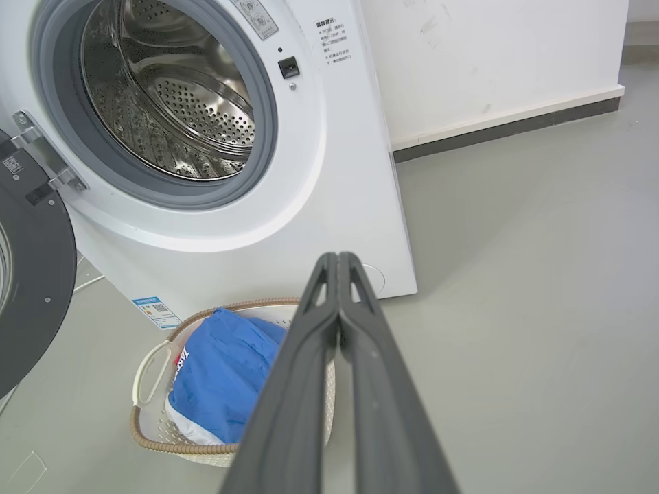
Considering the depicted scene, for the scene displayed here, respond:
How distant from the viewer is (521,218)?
2.584 ft

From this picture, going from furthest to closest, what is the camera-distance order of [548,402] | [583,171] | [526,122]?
[526,122]
[583,171]
[548,402]

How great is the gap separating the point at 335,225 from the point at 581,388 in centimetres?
45.1

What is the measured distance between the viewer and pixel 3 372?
1.593ft

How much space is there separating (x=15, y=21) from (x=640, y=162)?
1.23m

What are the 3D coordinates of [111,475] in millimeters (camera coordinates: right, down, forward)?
(-403, 424, 615)

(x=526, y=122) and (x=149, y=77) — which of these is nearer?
(x=149, y=77)

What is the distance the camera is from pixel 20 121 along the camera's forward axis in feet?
1.62

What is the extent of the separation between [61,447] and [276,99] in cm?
83.3

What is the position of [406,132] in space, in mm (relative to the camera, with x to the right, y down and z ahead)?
(241, -362, 1061)

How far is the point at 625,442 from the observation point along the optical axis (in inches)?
16.92

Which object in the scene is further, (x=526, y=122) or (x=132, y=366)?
(x=526, y=122)

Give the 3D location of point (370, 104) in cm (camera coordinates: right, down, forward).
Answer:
(5.2, -18.4, 43.3)

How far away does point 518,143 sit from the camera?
3.323 feet

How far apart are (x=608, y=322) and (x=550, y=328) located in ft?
0.30

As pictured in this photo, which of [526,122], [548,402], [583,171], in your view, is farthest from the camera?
[526,122]

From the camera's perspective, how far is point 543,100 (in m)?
0.98

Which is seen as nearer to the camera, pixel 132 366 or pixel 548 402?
pixel 548 402

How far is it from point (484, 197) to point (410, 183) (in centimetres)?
22.9

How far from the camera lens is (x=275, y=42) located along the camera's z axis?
1.341ft

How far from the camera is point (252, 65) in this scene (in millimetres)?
427

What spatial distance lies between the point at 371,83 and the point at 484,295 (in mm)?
467

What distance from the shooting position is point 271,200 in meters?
0.56
